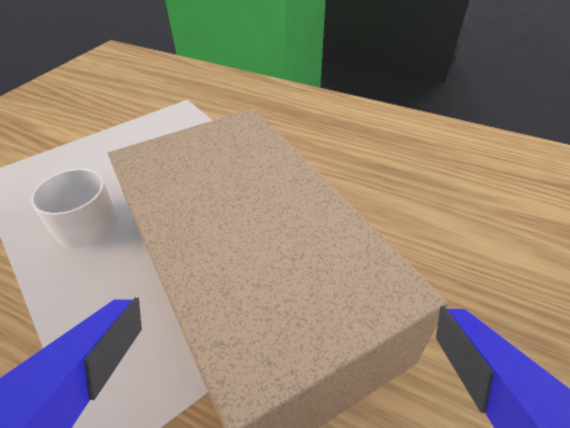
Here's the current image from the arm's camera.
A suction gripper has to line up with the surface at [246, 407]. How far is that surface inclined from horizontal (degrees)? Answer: 0
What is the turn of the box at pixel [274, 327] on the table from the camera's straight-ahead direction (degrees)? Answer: 29
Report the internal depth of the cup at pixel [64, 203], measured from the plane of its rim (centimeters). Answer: 3.6
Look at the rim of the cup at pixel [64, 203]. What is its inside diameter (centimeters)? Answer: 5.0
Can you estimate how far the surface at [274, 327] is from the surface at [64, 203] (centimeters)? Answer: 24.7
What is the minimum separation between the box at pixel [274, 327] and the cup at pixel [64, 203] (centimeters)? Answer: 1.3
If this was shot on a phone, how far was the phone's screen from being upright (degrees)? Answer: 45
